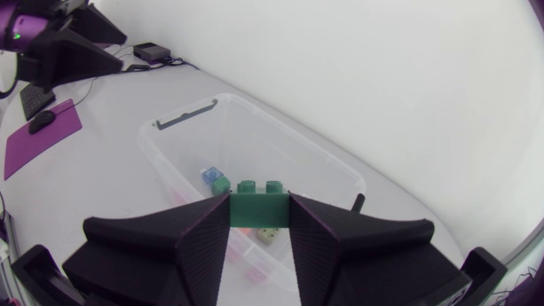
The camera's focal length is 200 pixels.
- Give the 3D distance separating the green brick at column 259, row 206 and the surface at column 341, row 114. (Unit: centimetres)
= 56.0
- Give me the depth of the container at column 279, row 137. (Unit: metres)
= 0.321
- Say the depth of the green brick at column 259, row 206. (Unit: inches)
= 4.0
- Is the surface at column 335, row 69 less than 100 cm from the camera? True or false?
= true
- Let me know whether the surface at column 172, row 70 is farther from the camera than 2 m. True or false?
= false
